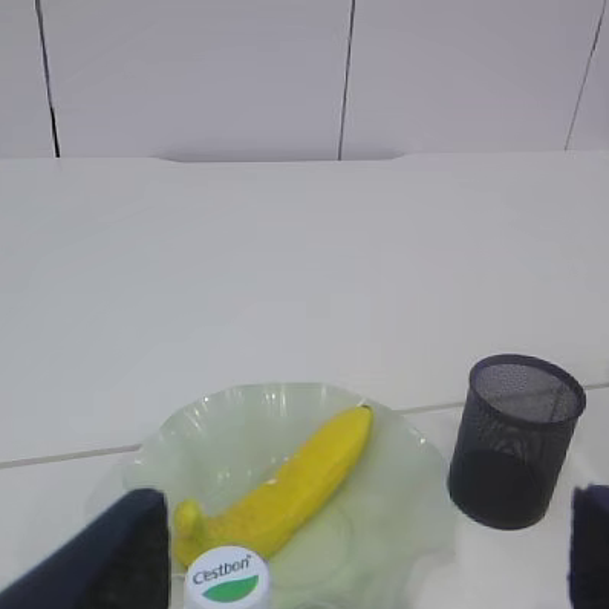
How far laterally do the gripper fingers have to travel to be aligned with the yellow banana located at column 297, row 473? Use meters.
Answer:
left 0.046
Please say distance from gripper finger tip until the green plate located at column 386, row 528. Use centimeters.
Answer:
43.1
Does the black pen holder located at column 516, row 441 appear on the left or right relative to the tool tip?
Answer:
right
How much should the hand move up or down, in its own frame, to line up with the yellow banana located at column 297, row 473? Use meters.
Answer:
down 0.202
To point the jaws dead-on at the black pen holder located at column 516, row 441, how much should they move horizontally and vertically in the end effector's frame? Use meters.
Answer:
right 0.105, then down 0.175
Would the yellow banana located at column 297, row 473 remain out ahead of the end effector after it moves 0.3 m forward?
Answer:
yes
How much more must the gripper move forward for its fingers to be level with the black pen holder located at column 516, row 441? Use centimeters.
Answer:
35.4
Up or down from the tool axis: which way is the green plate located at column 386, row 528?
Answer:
down
